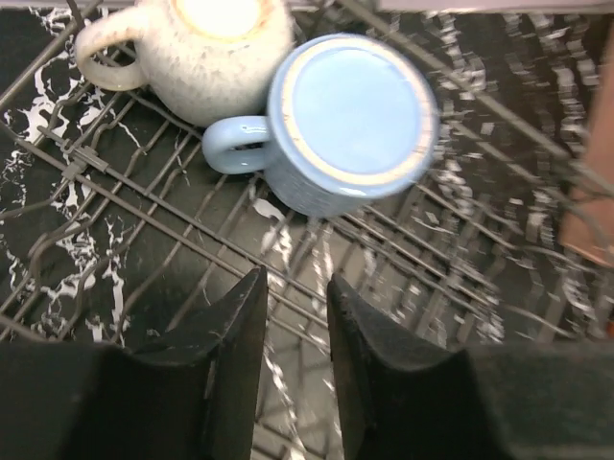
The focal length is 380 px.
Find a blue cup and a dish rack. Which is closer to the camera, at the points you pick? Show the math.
Blue cup: pixel (348, 131), depth ≈ 21.1 cm
Dish rack: pixel (457, 256), depth ≈ 32.0 cm
Depths: 21.1 < 32.0
Closer: blue cup
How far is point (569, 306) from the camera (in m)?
0.343
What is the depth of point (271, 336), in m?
0.277
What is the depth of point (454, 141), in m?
0.341
